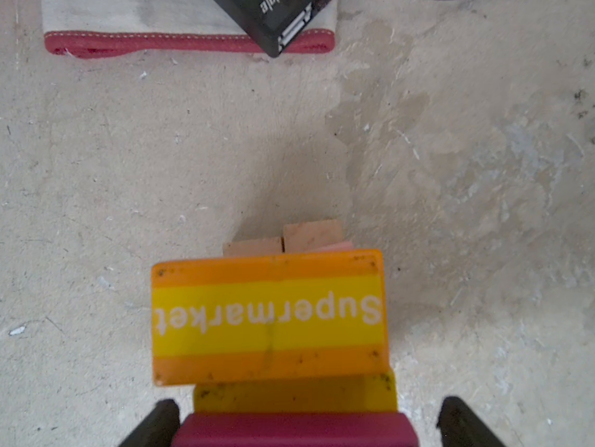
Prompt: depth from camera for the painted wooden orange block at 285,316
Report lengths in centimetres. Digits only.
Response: 9

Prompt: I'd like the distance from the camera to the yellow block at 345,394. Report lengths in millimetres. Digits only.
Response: 87

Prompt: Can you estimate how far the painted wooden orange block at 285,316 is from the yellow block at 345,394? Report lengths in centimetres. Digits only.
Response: 2

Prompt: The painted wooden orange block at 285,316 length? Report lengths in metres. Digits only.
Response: 0.06

